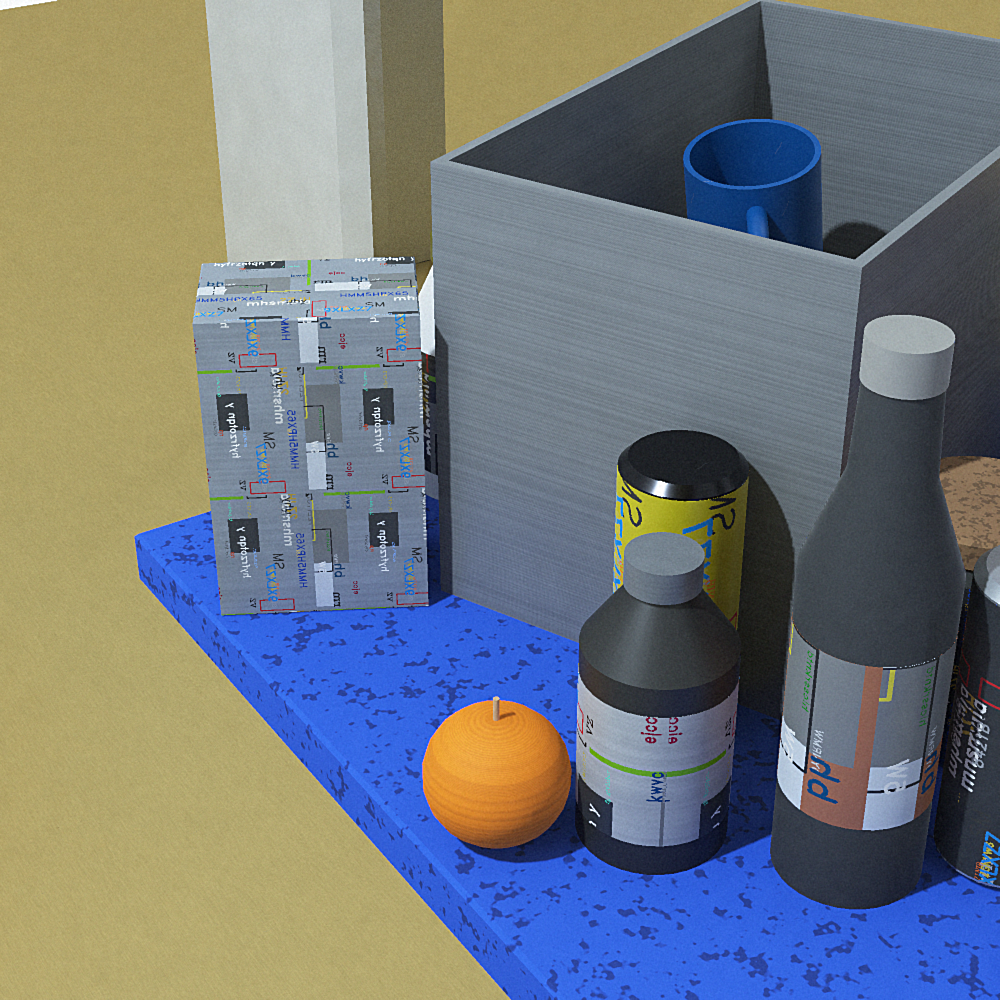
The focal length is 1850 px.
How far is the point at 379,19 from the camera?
10.770ft

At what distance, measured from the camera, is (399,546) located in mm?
870

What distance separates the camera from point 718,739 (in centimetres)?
70.4

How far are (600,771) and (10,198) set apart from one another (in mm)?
3401

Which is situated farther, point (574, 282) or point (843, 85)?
point (843, 85)

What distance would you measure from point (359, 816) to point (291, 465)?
16.4 centimetres

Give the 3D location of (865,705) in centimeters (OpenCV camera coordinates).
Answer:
(13.1, 7.4, 66.1)

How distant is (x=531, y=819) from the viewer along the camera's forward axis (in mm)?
716

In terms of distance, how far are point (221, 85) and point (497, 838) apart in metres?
2.191

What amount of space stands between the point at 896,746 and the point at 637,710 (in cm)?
9.5

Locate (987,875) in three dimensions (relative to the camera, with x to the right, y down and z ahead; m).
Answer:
(0.189, 0.145, 0.714)

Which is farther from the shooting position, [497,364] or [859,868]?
[497,364]

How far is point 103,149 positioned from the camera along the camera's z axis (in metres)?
4.107

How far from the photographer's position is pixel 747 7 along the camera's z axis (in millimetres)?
984

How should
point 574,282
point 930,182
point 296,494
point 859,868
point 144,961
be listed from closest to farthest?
1. point 859,868
2. point 574,282
3. point 296,494
4. point 930,182
5. point 144,961

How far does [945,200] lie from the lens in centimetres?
74.9

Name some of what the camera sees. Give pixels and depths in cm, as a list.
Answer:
- bottle [656,714]: 68.7 cm

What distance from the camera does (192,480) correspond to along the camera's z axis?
2.856 m
